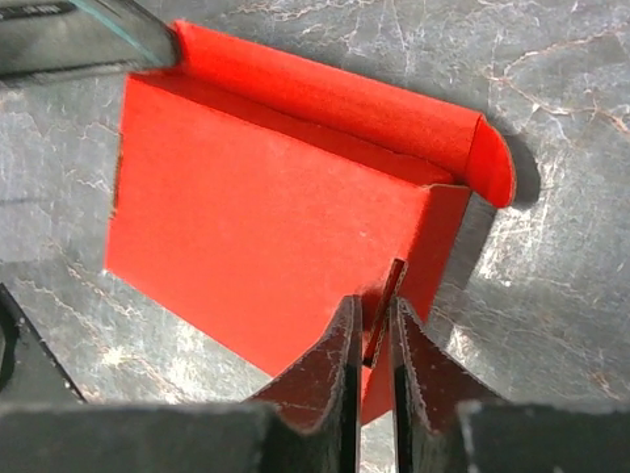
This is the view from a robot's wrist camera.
Which way is the paper box at (255, 221), left or right of the gripper jaws?
A. left
B. right
A.
After a 20mm push forward along its pointing axis, is the end effector still shy of the paper box at (255, 221)?
A. No
B. Yes
B.
